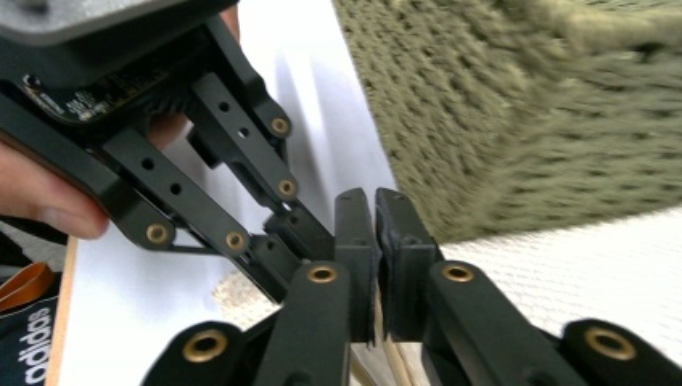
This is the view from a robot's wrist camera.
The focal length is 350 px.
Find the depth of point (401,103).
Close to 167 millimeters.
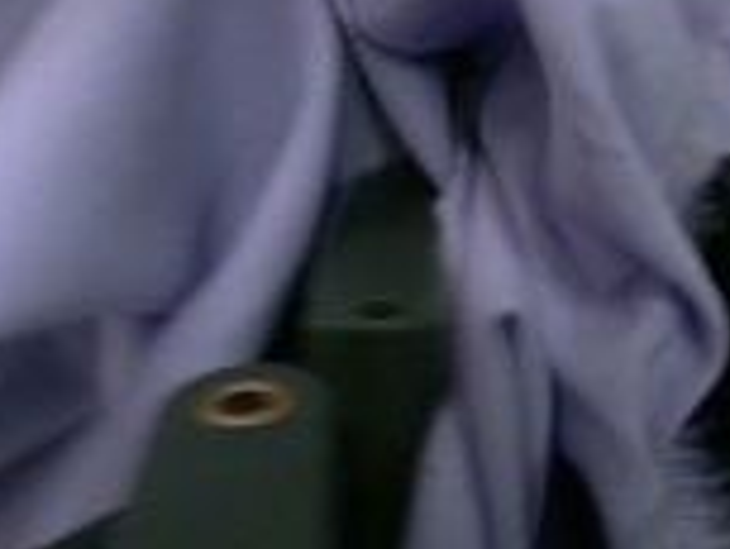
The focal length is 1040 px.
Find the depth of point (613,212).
Close to 85 millimeters.
